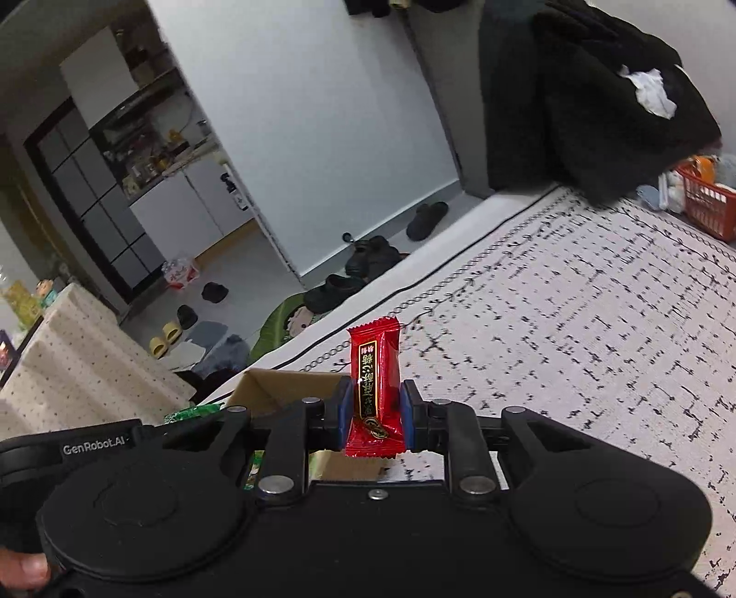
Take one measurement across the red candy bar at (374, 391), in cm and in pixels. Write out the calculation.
Real span: about 5.8 cm
Edge pixels: (374, 320), (374, 457)
Apparent span = 457 - 320 = 137 px
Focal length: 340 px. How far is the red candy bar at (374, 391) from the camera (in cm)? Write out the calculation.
Distance from the camera = focal length * real span / apparent span = 340 * 5.8 / 137 = 14.4 cm
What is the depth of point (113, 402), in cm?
58.0
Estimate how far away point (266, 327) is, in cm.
134.7
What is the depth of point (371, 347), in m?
0.147
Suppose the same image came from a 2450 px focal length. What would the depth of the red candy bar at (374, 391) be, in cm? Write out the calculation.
Distance from the camera = focal length * real span / apparent span = 2450 * 5.8 / 137 = 103.7 cm
